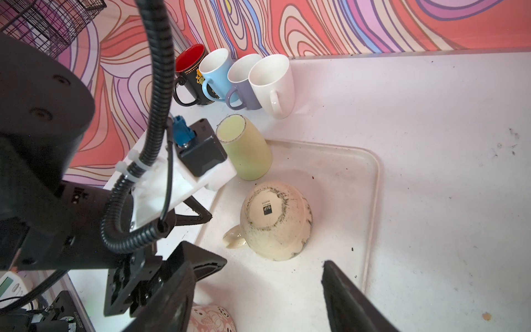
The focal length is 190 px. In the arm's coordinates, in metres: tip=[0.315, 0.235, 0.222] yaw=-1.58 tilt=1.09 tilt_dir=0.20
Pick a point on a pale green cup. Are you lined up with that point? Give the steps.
Pale green cup: pixel (246, 150)
Going straight down, the gripper lands at: (308, 287)
Gap right in the picture ≈ -0.060 m
Gap up in the picture ≈ 0.179 m
Picture right, in the arm's axes = (cos(yaw), sin(yaw)) = (cos(-1.58), sin(-1.58)) = (-0.009, -1.000)
Picture up, in the arm's axes = (-sin(yaw), cos(yaw)) = (1.000, -0.009)
Move = gap right × picture right + gap up × picture up = -0.060 × (-0.009, -1.000) + 0.179 × (1.000, -0.009) = (0.180, 0.058) m
Goal = tip + move = (0.315, 0.235) + (0.180, 0.058) = (0.495, 0.293) m
Distance to move = √(0.180² + 0.058²) = 0.189 m
Lined up (within 0.02 m)? 0.189 ≥ 0.02, so no
